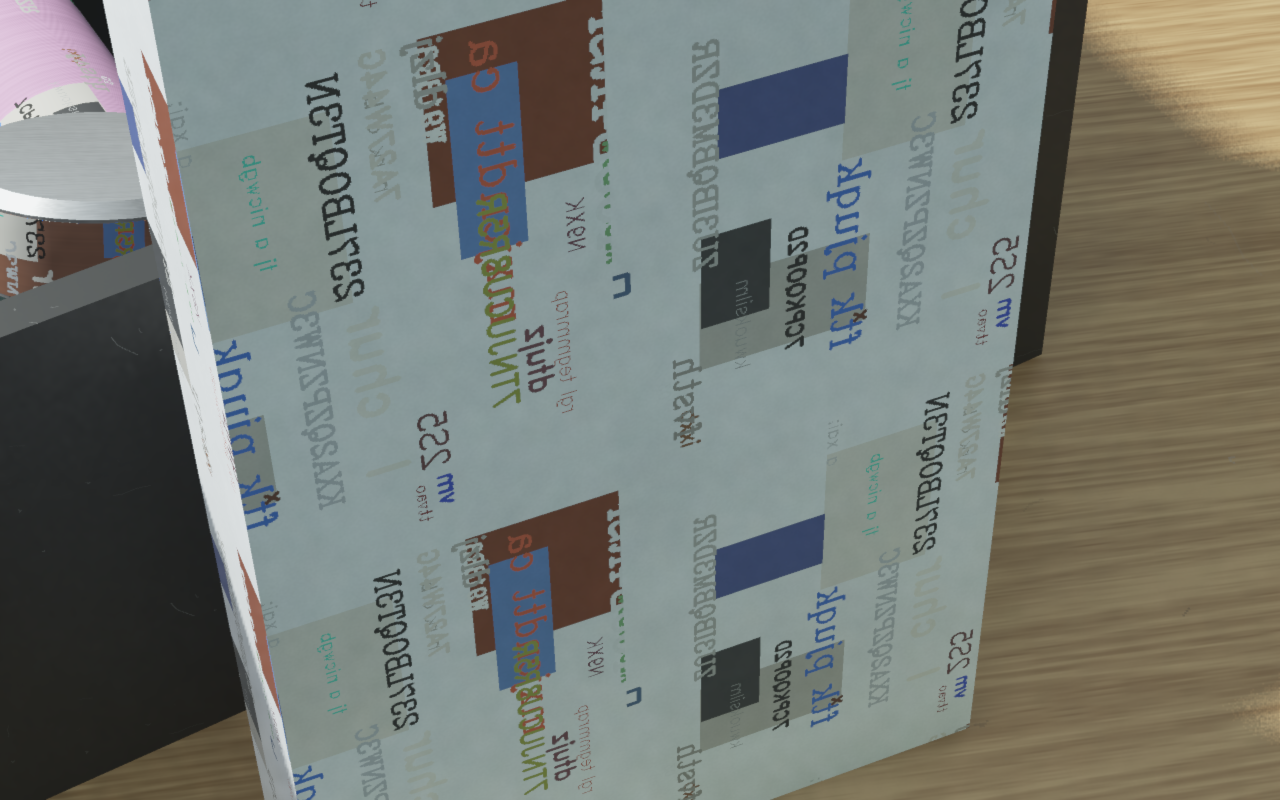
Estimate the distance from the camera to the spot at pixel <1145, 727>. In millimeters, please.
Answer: 732
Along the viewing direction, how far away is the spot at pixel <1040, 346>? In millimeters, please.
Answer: 840
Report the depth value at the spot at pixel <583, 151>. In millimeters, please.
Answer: 526
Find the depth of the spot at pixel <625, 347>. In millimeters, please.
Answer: 570
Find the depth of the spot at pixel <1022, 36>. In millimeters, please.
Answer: 555
